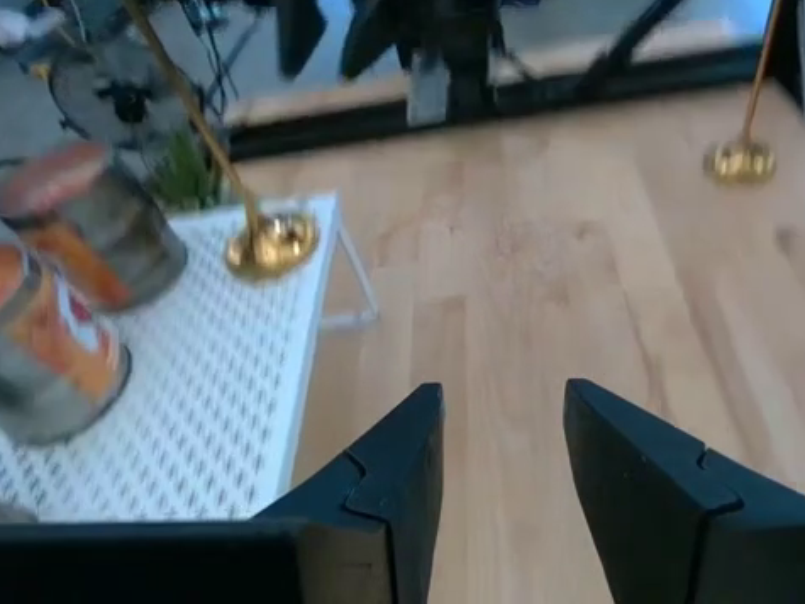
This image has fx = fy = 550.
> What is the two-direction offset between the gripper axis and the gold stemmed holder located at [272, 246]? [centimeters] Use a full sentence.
To line the gripper up with the gold stemmed holder located at [272, 246] in its own frame, it should move 12.7 cm left and 3.3 cm down.
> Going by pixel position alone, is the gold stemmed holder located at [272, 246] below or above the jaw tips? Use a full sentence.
In the image, the gold stemmed holder located at [272, 246] is above the jaw tips.
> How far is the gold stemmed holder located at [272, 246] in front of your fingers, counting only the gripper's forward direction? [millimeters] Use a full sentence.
The axial distance from the jaws to the gold stemmed holder located at [272, 246] is 255 mm.
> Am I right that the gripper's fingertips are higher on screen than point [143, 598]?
Yes.
